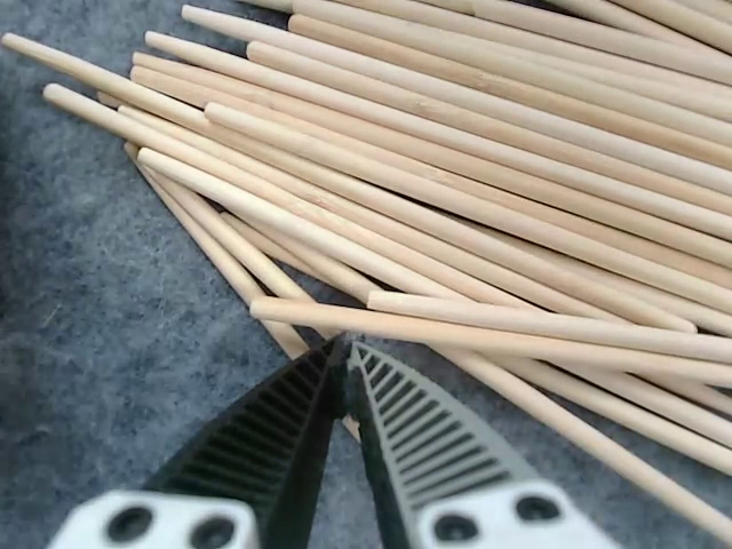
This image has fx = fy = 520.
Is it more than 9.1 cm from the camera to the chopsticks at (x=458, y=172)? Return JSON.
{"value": true}

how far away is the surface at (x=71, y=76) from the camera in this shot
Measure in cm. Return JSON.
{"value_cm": 13.9}

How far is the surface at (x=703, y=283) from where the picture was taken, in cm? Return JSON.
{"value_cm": 12.4}

